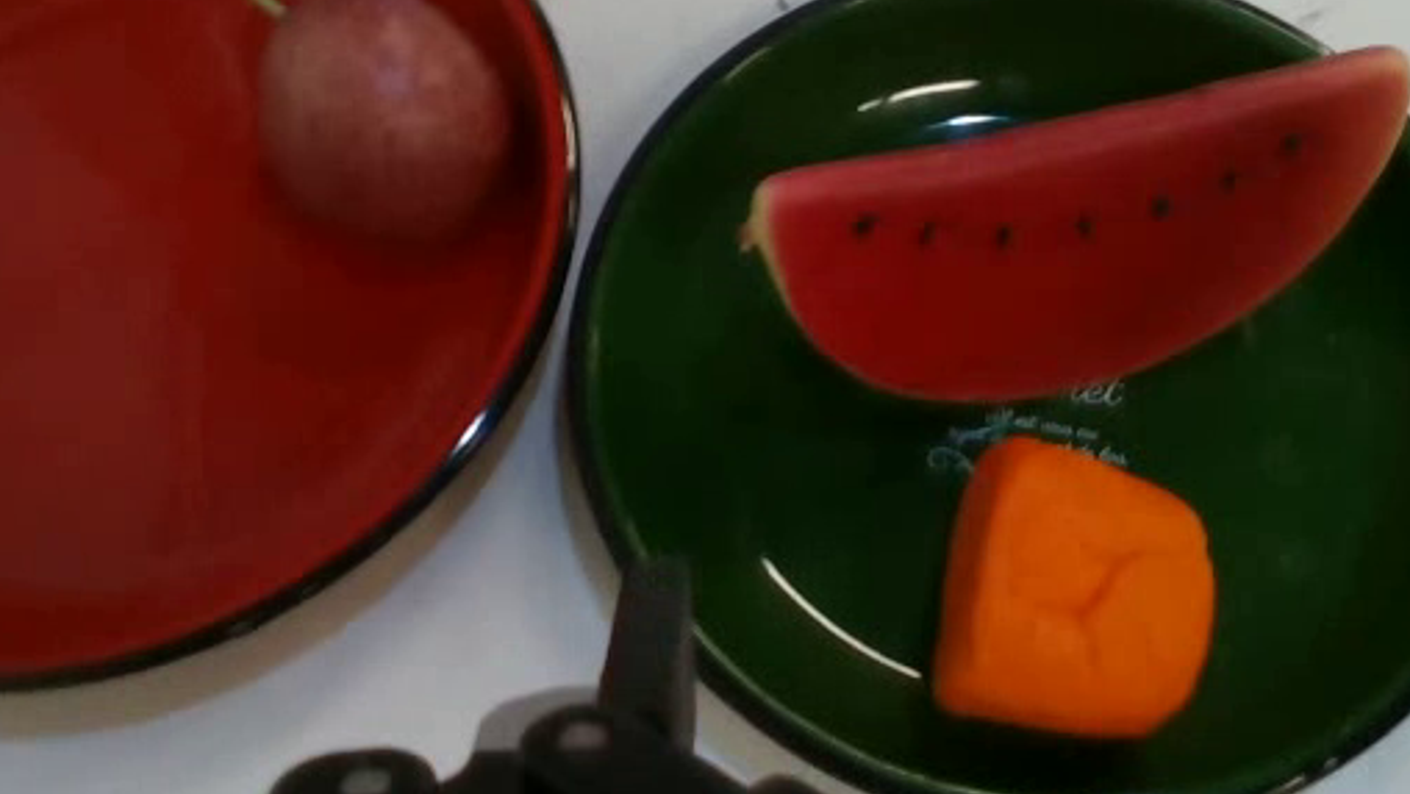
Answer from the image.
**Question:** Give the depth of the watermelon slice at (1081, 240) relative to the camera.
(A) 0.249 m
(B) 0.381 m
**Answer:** B

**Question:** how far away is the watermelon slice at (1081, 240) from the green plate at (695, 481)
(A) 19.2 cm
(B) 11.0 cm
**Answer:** B

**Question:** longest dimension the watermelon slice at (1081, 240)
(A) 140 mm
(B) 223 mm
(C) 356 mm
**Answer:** A

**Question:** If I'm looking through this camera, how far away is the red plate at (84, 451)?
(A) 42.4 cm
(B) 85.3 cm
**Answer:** A

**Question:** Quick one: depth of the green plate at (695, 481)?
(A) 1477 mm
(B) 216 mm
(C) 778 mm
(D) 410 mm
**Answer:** D

